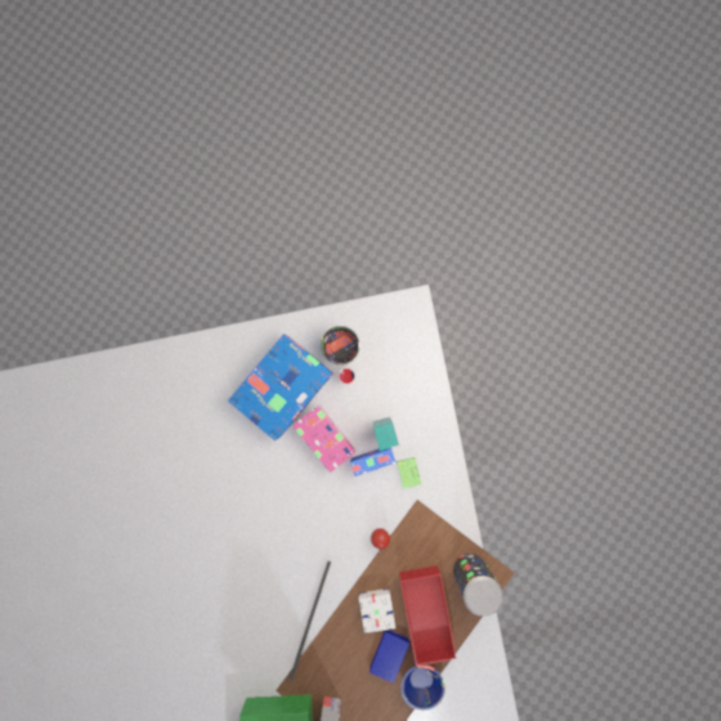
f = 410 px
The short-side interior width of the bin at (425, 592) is 79 mm.
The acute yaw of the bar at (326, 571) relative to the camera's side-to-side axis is 72°.
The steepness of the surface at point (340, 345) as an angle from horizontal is 1°.
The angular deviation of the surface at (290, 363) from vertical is 90°.
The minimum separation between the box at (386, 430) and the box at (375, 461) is 15 mm.
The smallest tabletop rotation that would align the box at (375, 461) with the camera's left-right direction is 18°.
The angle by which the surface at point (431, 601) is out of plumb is 90°.
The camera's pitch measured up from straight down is 3°.
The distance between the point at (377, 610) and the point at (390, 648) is 85 mm.
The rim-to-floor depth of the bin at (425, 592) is 37 mm.
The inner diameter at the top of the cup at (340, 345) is 76 mm.
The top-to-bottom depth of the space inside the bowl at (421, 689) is 25 mm.
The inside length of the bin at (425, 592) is 168 mm.
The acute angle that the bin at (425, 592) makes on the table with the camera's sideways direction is 79°.
